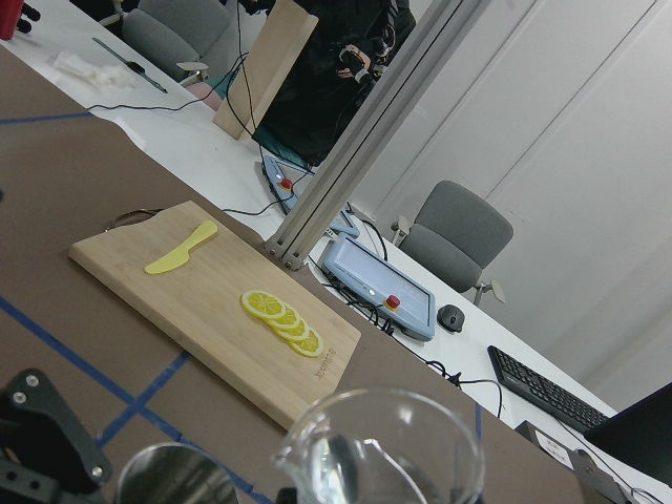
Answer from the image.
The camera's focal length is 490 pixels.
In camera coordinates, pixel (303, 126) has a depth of 5.4 feet.
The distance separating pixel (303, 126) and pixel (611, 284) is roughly 6.3 feet.
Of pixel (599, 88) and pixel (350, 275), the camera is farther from pixel (599, 88).
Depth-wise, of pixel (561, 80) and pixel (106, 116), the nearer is pixel (106, 116).
